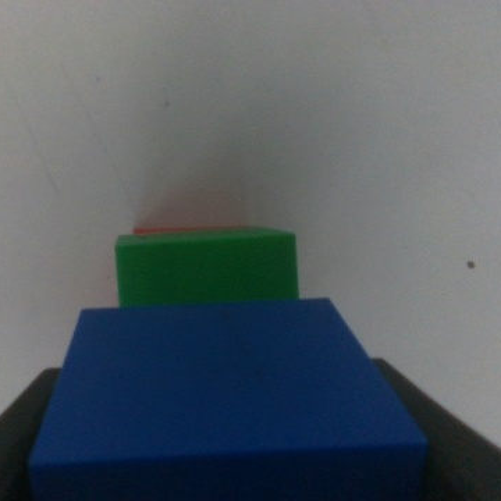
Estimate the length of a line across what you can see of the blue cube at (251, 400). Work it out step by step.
True size ≈ 5.5 cm
Endpoints: (50, 400), (398, 400)
Apparent size = 398 - 50 = 348 px
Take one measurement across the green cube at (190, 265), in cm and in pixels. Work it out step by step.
True size ≈ 4.8 cm
Endpoints: (117, 269), (297, 261)
Apparent size = √((297 - 117)² + (269 - 261)²) = 180 px
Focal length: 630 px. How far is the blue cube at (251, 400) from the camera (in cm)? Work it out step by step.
Distance = focal length · true size / apparent size = 630 · 5.5 / 348 = 10.0 cm
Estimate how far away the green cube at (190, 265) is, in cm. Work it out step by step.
Distance = focal length · true size / apparent size = 630 · 4.8 / 180 = 16.8 cm
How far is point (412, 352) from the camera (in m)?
0.273
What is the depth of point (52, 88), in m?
0.252
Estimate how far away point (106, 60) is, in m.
0.253
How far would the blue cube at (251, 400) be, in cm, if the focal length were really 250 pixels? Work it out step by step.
Distance = focal length · true size / apparent size = 250 · 5.5 / 348 = 4.0 cm
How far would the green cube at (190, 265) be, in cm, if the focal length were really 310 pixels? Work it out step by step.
Distance = focal length · true size / apparent size = 310 · 4.8 / 180 = 8.3 cm
